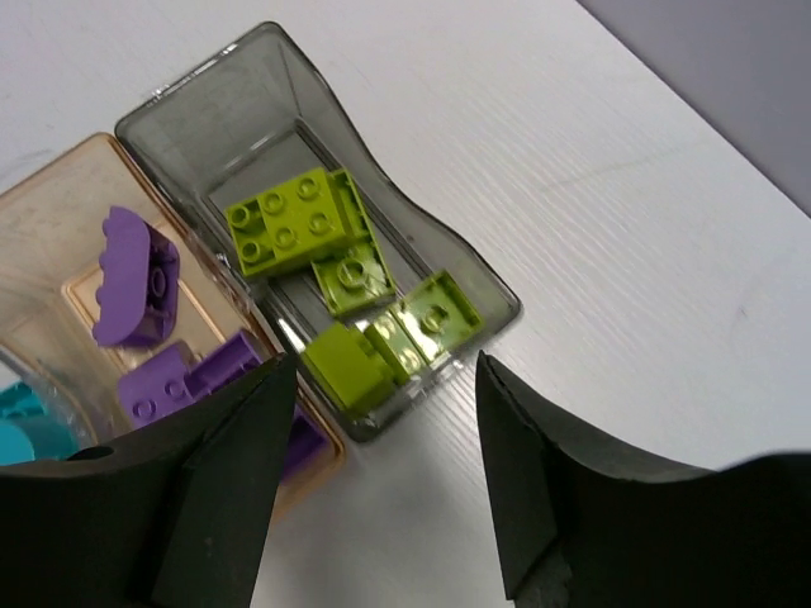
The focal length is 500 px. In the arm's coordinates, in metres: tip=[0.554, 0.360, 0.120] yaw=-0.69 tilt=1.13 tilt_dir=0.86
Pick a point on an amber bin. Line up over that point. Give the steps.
Amber bin: pixel (51, 228)
Spot straight below the gripper: (385, 383)
Error right in the picture ≈ -0.145 m
Error up in the picture ≈ 0.064 m
Picture right, in the arm's axes = (cos(yaw), sin(yaw)) = (cos(-0.69), sin(-0.69)) = (0.771, -0.637)
Picture up, in the arm's axes = (-sin(yaw), cos(yaw)) = (0.637, 0.771)
Move = error right × picture right + error up × picture up = -0.145 × (0.771, -0.637) + 0.064 × (0.637, 0.771) = (-0.071, 0.142) m
Goal = tip + move = (0.554, 0.360) + (-0.071, 0.142) = (0.483, 0.502) m
Distance to move = √((-0.071)² + 0.142²) = 0.159 m
Lined up already (within 0.02 m)? 0.159 ≥ 0.02, so no
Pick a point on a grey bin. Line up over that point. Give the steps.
Grey bin: pixel (209, 114)
Spot straight below the gripper: (385, 383)
Error right in the picture ≈ -0.080 m
Error up in the picture ≈ 0.118 m
Picture right, in the arm's axes = (cos(yaw), sin(yaw)) = (cos(-0.69), sin(-0.69)) = (0.771, -0.637)
Picture up, in the arm's axes = (-sin(yaw), cos(yaw)) = (0.637, 0.771)
Move = error right × picture right + error up × picture up = -0.080 × (0.771, -0.637) + 0.118 × (0.637, 0.771) = (0.013, 0.142) m
Goal = tip + move = (0.554, 0.360) + (0.013, 0.142) = (0.567, 0.502) m
Distance to move = √(0.013² + 0.142²) = 0.143 m
Lined up already (within 0.02 m)? 0.143 ≥ 0.02, so no
